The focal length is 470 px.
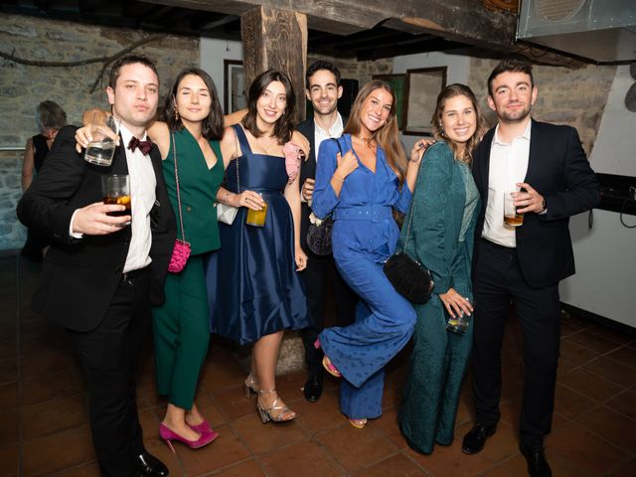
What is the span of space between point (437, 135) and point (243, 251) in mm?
1194

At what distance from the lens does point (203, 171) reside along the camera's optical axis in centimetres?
231

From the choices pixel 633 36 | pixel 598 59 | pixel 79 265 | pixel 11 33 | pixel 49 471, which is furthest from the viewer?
pixel 11 33

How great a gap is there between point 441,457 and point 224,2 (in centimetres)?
290

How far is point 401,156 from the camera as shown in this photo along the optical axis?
2719mm

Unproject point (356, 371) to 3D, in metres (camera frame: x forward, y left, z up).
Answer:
(2.55, -0.21, -0.71)

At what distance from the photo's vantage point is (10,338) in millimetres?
3834

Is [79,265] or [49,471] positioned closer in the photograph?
[79,265]

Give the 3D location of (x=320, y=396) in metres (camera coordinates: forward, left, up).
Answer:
(3.08, -0.02, -1.02)

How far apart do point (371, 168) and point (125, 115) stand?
1.25 m

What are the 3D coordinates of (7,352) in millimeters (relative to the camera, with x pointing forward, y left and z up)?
(3598, 2358, -864)

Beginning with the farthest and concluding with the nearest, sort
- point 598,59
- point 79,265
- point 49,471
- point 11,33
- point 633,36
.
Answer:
point 11,33
point 598,59
point 633,36
point 49,471
point 79,265

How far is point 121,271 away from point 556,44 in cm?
394

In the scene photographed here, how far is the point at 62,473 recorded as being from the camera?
2.32 m

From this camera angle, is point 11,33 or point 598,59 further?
point 11,33

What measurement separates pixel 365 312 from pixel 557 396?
153cm

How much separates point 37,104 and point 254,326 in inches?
212

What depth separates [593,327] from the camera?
14.3ft

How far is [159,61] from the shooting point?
22.5 feet

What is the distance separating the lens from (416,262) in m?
2.32

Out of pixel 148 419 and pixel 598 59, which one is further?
pixel 598 59

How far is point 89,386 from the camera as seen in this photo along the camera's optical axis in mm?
1912

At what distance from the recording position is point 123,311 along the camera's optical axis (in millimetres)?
1947
